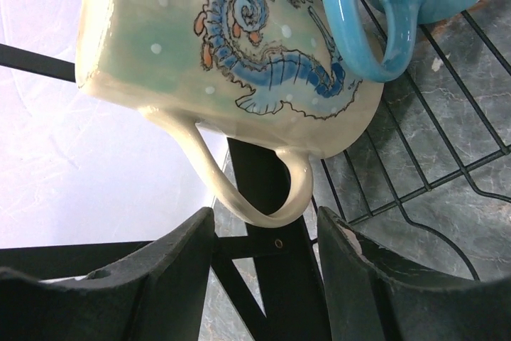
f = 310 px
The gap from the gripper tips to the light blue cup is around 12 centimetres.
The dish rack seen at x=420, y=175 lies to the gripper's right.
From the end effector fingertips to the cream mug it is 7 centimetres.
